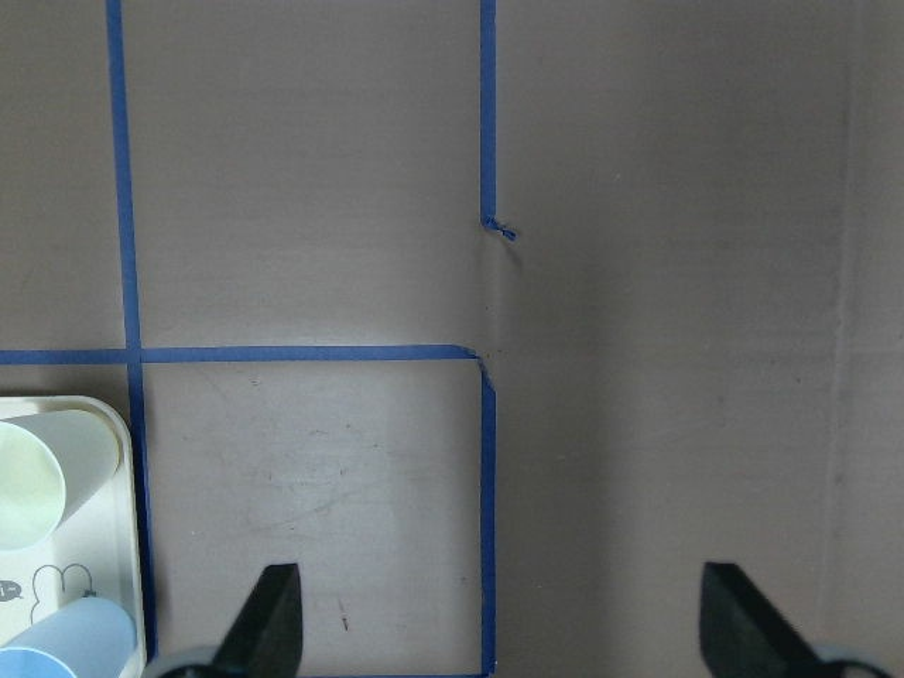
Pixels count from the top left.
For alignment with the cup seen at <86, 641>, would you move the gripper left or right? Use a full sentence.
Compared with the jaws, the cup seen at <86, 641> is off to the left.
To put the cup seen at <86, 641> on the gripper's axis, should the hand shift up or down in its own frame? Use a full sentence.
In the tool frame, the vertical direction toward the cup seen at <86, 641> is down.
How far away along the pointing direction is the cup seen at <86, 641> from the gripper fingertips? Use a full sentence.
Along the tool axis, the cup seen at <86, 641> sits beyond the tool tip by 23.2 cm.
